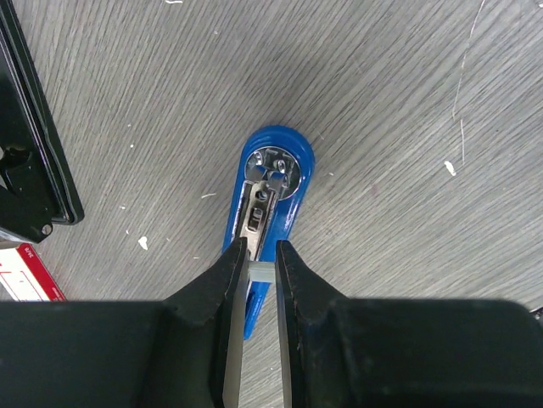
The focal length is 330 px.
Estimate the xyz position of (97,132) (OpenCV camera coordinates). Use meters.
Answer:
(-0.095, -0.043, 0.187)

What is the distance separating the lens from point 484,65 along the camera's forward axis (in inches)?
5.14

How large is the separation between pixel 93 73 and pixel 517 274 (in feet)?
0.80

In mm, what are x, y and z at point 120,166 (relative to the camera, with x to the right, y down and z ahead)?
(-86, -24, 195)

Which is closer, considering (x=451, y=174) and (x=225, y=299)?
(x=225, y=299)

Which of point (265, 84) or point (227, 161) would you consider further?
point (227, 161)

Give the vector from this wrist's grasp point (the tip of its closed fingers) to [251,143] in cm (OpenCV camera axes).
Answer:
(-0.5, -4.9, 1.3)

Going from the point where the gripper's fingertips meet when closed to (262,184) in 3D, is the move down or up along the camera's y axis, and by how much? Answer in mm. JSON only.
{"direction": "up", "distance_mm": 29}

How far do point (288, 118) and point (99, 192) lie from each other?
13.0cm

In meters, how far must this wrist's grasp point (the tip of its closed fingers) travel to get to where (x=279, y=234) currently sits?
0.03

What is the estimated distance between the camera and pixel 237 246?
0.13m

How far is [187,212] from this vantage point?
200mm

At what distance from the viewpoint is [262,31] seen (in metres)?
0.14

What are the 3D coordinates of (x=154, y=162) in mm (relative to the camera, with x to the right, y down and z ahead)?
(-63, -25, 188)

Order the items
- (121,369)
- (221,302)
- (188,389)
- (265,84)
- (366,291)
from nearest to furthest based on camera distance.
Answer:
1. (121,369)
2. (188,389)
3. (221,302)
4. (265,84)
5. (366,291)

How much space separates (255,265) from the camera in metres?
0.15

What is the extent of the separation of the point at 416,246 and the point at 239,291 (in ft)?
0.39

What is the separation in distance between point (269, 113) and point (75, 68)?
0.344ft

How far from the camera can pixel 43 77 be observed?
17.8cm

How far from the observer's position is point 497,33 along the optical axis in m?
0.12

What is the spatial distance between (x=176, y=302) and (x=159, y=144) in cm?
12.3

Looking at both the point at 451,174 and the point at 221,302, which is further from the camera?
the point at 451,174

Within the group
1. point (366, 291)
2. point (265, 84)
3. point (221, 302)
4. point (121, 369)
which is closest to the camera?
point (121, 369)

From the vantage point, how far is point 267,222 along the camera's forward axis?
157 millimetres

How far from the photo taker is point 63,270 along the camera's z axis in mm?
256

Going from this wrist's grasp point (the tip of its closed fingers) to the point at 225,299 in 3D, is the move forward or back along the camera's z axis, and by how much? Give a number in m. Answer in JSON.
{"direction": "back", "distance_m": 0.069}

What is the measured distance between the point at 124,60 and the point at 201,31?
0.04 meters
